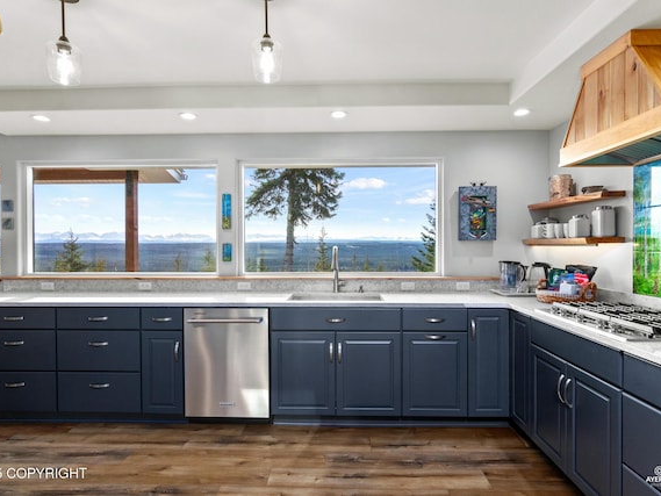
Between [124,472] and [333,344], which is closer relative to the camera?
[124,472]

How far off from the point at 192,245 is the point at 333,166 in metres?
1.51

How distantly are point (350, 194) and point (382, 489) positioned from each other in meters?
2.35

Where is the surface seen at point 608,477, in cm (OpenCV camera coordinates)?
(123, 102, 177)

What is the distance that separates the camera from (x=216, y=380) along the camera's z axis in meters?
2.88

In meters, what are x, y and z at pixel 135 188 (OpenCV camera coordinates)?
(-1.83, -0.56, 3.74)

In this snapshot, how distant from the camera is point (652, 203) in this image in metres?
2.37

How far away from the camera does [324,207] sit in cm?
367

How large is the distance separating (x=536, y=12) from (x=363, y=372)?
7.86 ft

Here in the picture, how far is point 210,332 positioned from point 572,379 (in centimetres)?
227

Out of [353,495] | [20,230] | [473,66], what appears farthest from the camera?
[20,230]

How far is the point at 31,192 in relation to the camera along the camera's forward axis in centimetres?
375

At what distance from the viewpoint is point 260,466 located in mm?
2372

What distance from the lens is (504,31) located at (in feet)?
7.27

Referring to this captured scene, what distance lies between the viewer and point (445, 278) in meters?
3.49

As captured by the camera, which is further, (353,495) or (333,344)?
(333,344)

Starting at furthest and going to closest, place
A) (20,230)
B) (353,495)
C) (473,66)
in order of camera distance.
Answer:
(20,230)
(473,66)
(353,495)

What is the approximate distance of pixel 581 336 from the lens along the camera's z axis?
1.96m

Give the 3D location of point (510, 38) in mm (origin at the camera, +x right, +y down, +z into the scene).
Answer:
(1035, -1202, 2288)

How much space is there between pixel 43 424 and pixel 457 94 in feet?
12.7

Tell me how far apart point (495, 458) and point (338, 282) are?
1697mm

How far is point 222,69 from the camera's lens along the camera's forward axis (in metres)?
2.67

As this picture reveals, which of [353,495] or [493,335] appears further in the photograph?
[493,335]
